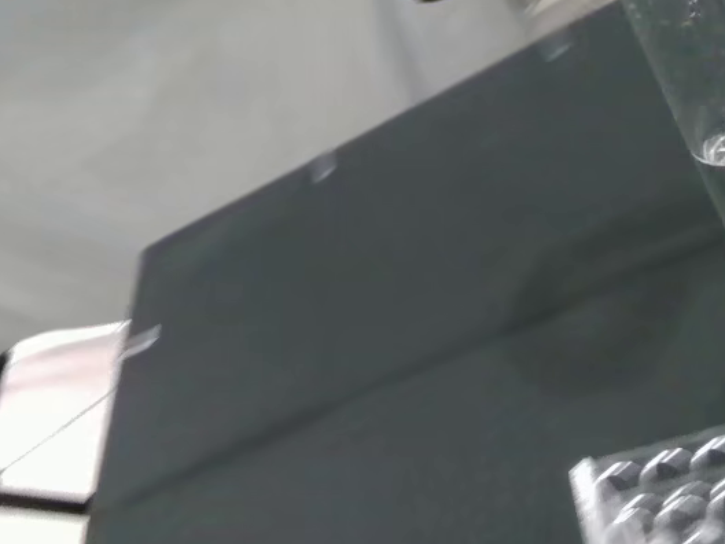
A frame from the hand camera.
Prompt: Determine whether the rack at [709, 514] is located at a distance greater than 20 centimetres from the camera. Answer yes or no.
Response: Yes

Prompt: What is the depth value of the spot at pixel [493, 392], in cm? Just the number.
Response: 55.5

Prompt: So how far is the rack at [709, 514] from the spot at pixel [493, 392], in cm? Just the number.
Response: 16.1

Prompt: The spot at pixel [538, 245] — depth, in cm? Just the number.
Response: 61.9

